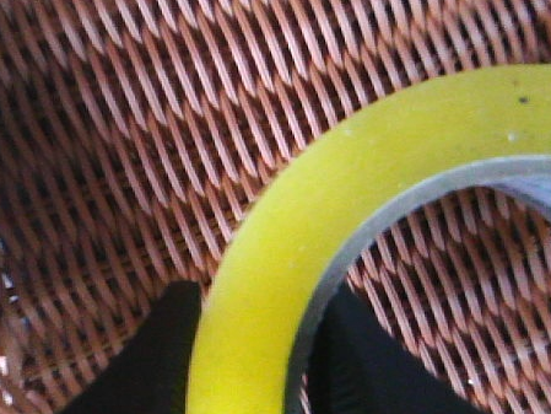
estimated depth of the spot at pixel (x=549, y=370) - 20.0 cm
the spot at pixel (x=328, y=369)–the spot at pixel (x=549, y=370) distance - 13.2 cm
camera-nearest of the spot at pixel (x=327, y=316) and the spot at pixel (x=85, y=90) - The spot at pixel (x=327, y=316)
